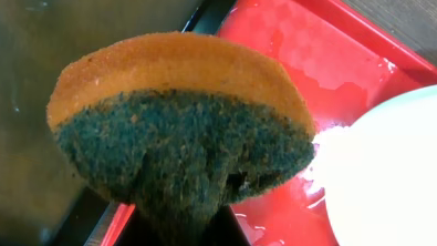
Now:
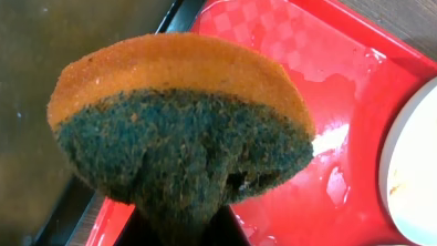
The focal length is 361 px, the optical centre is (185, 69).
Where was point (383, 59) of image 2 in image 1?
[395, 69]
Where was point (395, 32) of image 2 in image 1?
[408, 43]
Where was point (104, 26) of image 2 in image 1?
[129, 27]
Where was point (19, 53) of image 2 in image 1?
[46, 51]
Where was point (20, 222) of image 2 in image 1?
[39, 217]
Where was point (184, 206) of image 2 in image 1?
on the gripper
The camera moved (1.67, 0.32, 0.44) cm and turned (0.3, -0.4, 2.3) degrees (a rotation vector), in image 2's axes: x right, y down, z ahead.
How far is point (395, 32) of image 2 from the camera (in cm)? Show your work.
Match in image 1: (408, 43)
Lens distortion: small
Corrected for the turn = (408, 43) rotated by (-0.3, 0.4, -2.3) degrees = (410, 36)
Parallax in x = 410 - 395 = 15 px
Pixels from centre = 410 - 185 = 225 px
Depth = (focal length * move right - pixels from centre * move ahead) / parallax = (361 * 1.67 - 225 * 0.44) / 15 = (602.87 - 99) / 15 = 503.87 / 15 = 33.6 cm
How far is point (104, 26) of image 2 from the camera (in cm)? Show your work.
Match in image 1: (129, 27)
Lens distortion: small
Corrected for the turn = (129, 27) rotated by (-0.3, 0.4, -2.3) degrees = (130, 31)
Parallax in x = 130 - 104 = 26 px
Pixels from centre = 130 - 185 = -55 px
Depth = (focal length * move right - pixels from centre * move ahead) / parallax = (361 * 1.67 - (-55) * 0.44) / 26 = (602.87 - (-24.2)) / 26 = 627.07 / 26 = 24.1 cm
